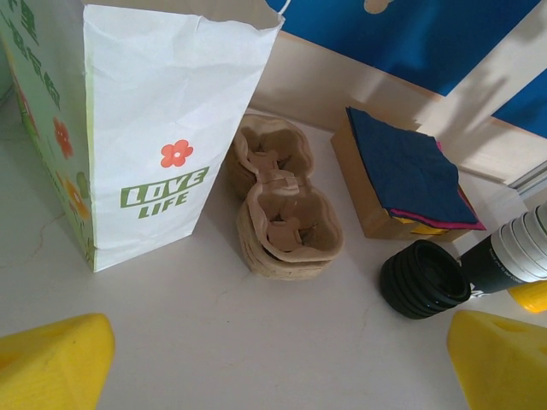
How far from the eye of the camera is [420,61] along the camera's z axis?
55.9 centimetres

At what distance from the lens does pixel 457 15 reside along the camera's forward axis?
500mm

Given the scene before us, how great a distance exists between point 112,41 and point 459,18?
1.781 feet

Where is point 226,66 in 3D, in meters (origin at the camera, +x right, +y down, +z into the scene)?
(-0.028, -0.082, 0.200)

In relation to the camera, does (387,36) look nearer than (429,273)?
No

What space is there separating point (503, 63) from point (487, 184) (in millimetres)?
317

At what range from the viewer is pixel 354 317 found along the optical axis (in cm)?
42.0

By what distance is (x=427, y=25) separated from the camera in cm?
50.9

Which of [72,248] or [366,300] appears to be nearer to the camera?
[72,248]

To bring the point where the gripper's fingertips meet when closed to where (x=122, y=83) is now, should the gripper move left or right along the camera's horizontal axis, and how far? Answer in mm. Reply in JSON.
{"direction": "left", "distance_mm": 79}

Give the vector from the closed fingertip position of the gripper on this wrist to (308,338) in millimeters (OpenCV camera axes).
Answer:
(37, 117, 285)

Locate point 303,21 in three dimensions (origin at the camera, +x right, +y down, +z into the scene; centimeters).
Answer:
(4.4, -26.9, 49.2)

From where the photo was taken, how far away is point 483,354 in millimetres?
79

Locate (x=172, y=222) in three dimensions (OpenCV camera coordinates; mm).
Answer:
(-97, 17, 320)

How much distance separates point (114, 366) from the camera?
0.290m

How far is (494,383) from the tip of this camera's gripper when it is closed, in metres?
0.052

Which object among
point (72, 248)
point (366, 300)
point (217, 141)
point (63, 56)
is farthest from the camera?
point (366, 300)

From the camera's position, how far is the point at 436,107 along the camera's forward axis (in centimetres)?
64.2

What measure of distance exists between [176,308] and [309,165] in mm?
229

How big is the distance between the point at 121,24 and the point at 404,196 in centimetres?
43.1

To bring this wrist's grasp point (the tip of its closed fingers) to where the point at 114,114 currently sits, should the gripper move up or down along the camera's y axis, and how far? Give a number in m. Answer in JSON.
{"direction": "up", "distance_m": 0.084}

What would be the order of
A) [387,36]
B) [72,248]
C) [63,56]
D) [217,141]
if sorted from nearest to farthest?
[63,56], [217,141], [72,248], [387,36]

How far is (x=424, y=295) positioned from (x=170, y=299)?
296mm

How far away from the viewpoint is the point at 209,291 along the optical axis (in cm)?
36.3

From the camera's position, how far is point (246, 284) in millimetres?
386

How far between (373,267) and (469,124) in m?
0.417

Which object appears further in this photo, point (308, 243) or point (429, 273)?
point (429, 273)
